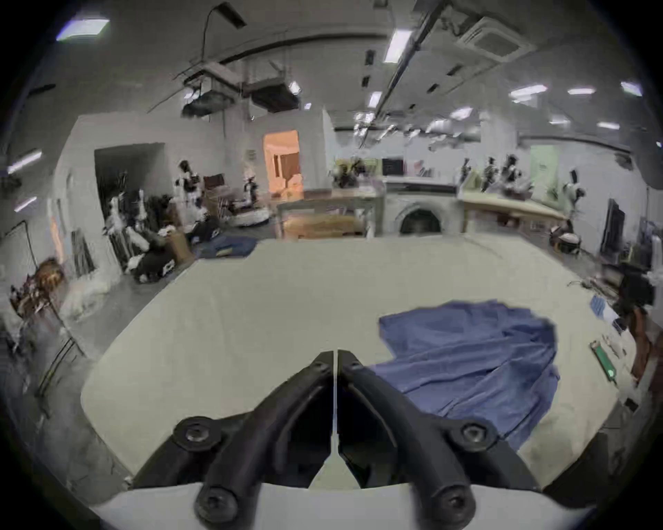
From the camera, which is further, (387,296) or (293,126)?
(293,126)

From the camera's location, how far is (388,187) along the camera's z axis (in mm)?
1270

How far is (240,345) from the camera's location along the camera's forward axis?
40.9 cm

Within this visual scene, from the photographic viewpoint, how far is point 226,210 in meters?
3.899

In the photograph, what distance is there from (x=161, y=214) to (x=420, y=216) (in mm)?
4660

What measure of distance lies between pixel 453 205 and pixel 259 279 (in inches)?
55.94

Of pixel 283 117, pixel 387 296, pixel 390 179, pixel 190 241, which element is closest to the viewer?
pixel 387 296

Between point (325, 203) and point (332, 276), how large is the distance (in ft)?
3.087

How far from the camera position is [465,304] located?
46.9cm

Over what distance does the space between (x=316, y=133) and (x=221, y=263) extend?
6020 millimetres

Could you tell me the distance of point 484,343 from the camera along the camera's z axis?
13.07 inches

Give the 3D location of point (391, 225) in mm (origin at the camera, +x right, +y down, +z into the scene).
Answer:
(440, -299, 1401)

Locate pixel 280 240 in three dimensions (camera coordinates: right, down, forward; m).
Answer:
(-0.287, -0.143, 1.081)

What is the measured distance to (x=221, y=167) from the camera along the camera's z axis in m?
4.905

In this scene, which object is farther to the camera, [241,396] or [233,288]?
[233,288]

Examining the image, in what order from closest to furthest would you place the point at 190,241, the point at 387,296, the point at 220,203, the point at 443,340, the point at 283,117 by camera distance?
the point at 443,340, the point at 387,296, the point at 190,241, the point at 220,203, the point at 283,117

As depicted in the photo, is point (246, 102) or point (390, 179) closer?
point (390, 179)

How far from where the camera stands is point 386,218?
1.377m

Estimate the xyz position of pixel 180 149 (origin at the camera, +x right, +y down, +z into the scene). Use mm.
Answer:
(-3725, -2869, 3323)

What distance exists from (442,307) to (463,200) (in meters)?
1.192

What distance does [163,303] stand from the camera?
0.550 metres

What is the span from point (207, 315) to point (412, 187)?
1.391 meters

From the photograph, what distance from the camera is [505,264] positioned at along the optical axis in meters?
0.651
